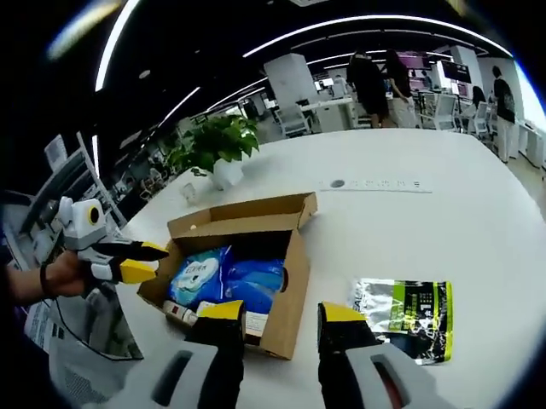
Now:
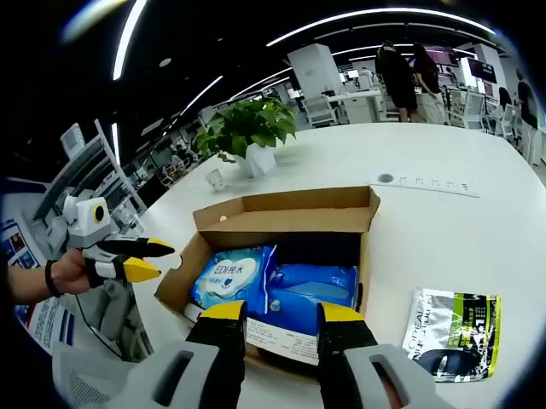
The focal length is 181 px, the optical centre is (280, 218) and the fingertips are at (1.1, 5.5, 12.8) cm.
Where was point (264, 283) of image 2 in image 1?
[220, 275]
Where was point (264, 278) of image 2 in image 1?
[220, 271]
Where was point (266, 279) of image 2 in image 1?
[222, 273]
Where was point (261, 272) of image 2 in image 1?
[218, 267]
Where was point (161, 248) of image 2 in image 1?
[154, 251]
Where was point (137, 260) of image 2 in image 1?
[133, 261]
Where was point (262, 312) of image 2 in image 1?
[219, 298]
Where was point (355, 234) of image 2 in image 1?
[286, 231]
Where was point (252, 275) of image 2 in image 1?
[213, 271]
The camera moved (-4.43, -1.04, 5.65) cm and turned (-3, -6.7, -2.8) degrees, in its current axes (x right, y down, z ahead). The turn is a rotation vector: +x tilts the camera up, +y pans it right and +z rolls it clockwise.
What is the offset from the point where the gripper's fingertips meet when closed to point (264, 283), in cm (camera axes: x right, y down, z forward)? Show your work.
Match in image 1: (220, 275)
Lens distortion: too large to triangulate
Estimated depth ≈ 20.8 cm
Right of the camera ≈ -1.9 cm
Down from the camera ≈ 7.8 cm
Offset = (right, down, depth) − fingertips = (-1.9, 7.8, 20.8) − (1.1, 5.5, 12.8) = (-3.0, 2.3, 8.0) cm
If I closed now, would that point be between the fingertips? no
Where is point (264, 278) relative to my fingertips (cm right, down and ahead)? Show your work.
Match in image 1: (220, 271)
Lens distortion: too large to triangulate
Estimated depth ≈ 21.2 cm
Right of the camera ≈ -2.0 cm
Down from the camera ≈ 7.3 cm
Offset = (right, down, depth) − fingertips = (-2.0, 7.3, 21.2) − (1.1, 5.5, 12.8) = (-3.1, 1.8, 8.4) cm
If I closed now, would that point be between the fingertips? no
